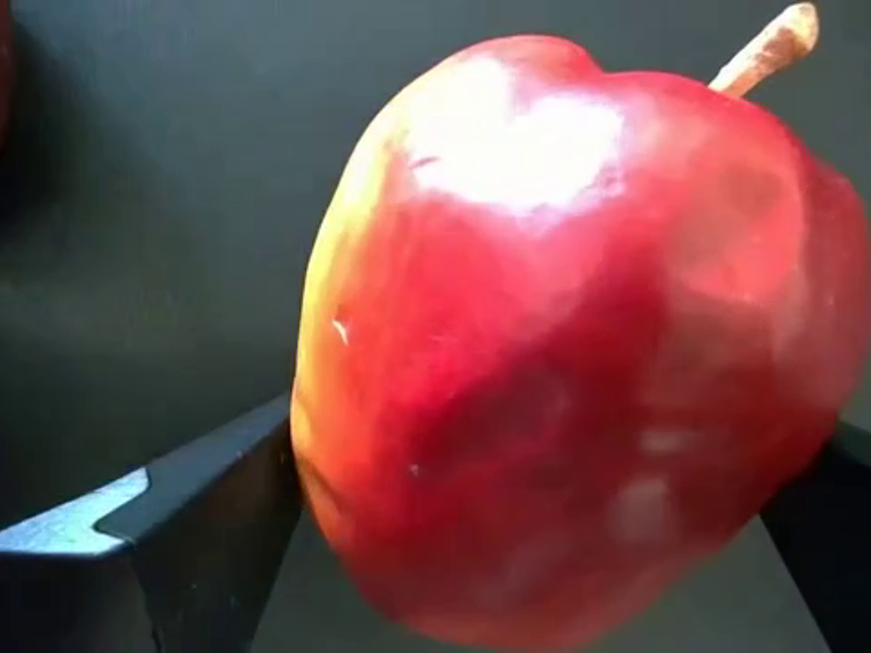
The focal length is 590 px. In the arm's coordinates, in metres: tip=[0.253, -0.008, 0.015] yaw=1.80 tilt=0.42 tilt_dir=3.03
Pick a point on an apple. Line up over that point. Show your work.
Apple: at (567, 336)
Going straight down, the gripper lands at: (541, 421)
Offset right in the picture ≈ -0.009 m (measured in the arm's xy plane; from this camera angle, the point appears right of the landing spot)
Offset up in the picture ≈ 0.015 m
Picture right, in the arm's axes = (cos(yaw), sin(yaw)) = (cos(1.80), sin(1.80)) = (-0.227, 0.974)
Picture up, in the arm's axes = (-sin(yaw), cos(yaw)) = (-0.974, -0.227)
Move = offset right × picture right + offset up × picture up = -0.009 × (-0.227, 0.974) + 0.015 × (-0.974, -0.227) = (-0.013, -0.012) m
Goal = tip + move = (0.253, -0.008) + (-0.013, -0.012) = (0.240, -0.020) m
Distance to move = √((-0.013)² + (-0.012)²) = 0.018 m
Lined up already (within 0.02 m)? 0.018 < 0.02, so yes
